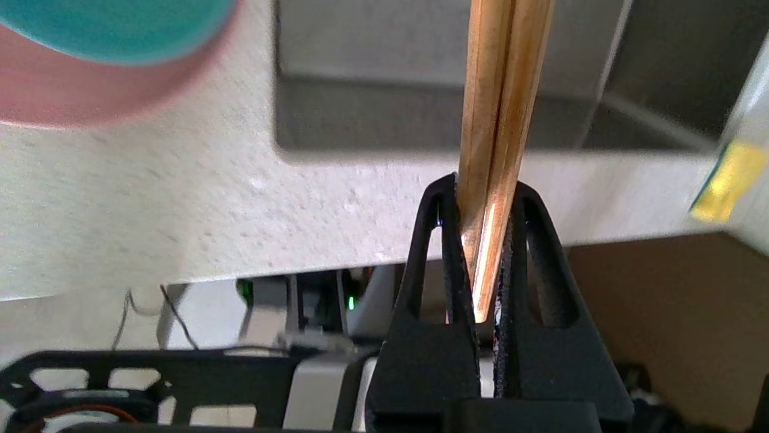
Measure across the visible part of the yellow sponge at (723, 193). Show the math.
True size ~ 10.9 cm
Edge pixels: (707, 222), (752, 145)
Size in the image = sqrt((752 - 707)**2 + (222 - 145)**2) = 89 px
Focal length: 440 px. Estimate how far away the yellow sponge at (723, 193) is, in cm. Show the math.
Depth = focal length * true size / size in the image = 440 * 10.9 / 89 = 53.9 cm
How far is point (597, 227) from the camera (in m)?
0.498
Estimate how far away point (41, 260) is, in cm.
28.7
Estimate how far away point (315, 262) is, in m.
0.374
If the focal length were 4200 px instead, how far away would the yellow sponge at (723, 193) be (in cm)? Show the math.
Depth = focal length * true size / size in the image = 4200 * 10.9 / 89 = 514.4 cm
